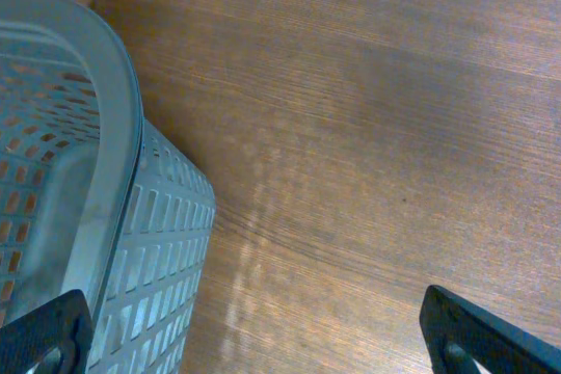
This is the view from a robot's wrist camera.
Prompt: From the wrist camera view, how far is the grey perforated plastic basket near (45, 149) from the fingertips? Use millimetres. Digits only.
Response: 427

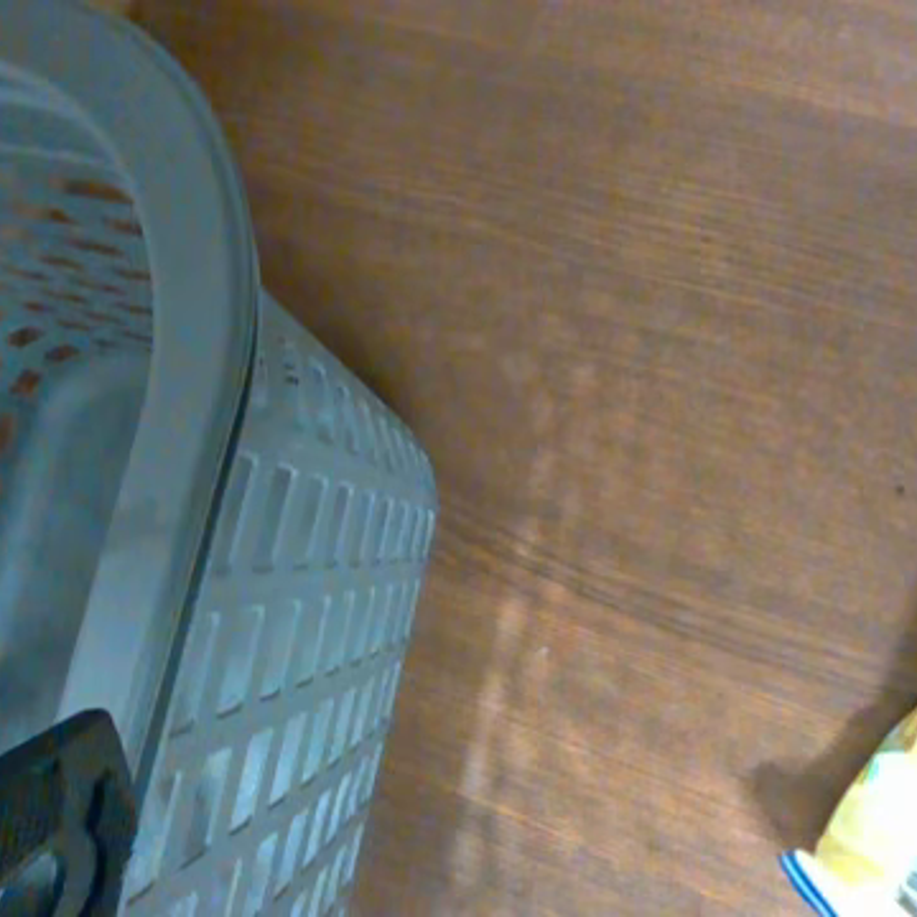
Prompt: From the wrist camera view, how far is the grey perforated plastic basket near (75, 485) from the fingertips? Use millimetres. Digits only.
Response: 422

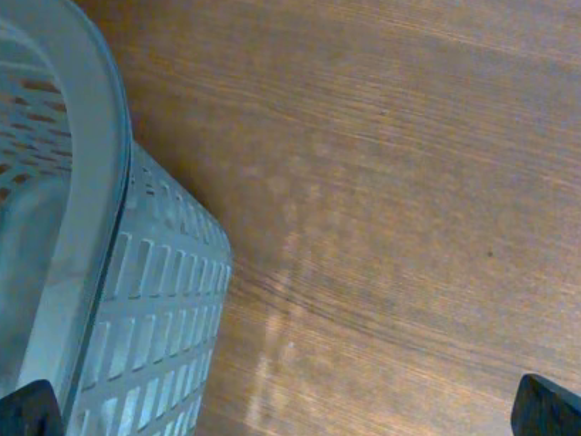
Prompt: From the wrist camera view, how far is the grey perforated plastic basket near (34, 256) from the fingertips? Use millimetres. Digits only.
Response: 417

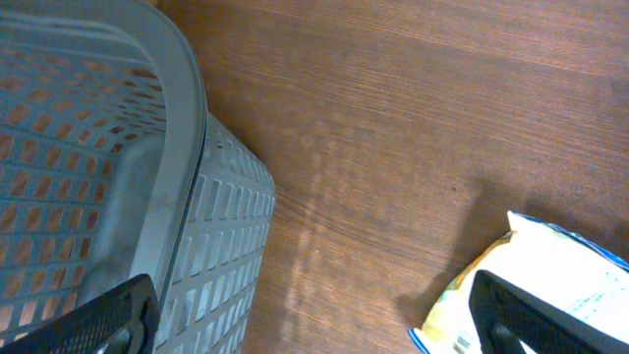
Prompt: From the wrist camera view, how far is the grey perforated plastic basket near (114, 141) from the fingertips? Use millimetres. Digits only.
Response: 427

